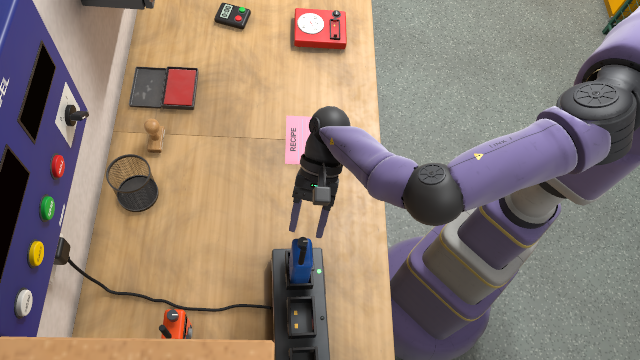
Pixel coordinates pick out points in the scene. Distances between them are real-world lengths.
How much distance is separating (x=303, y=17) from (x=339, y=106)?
0.843 ft

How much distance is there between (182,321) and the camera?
89.9 cm

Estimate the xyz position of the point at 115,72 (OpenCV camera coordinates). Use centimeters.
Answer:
(-45.3, -23.8, 119.0)

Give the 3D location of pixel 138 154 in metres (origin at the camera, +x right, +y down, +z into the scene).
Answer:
(-0.392, -0.055, 1.158)

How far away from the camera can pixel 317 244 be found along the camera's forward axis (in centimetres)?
110.5

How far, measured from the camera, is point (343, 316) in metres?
1.042

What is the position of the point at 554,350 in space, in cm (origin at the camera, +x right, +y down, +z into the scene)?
(85.8, 62.4, 196.5)

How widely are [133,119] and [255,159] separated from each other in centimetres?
28.8

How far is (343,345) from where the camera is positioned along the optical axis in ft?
3.338

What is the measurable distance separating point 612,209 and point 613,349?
0.591m

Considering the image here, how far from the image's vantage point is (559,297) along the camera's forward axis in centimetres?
206.0

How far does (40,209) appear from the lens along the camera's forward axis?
660 millimetres

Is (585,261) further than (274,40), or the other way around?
(585,261)

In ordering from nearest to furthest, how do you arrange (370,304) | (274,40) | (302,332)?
(302,332) → (370,304) → (274,40)

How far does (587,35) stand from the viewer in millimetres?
2713

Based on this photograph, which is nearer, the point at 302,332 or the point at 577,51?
the point at 302,332

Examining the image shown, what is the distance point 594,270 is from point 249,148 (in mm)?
1614

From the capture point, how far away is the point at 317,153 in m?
0.834

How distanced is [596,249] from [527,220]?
1.244m

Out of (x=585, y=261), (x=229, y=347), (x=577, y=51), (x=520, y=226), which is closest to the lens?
(x=229, y=347)

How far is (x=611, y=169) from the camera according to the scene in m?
0.837

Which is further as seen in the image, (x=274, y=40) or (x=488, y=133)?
(x=488, y=133)

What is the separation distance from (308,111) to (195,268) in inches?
17.49
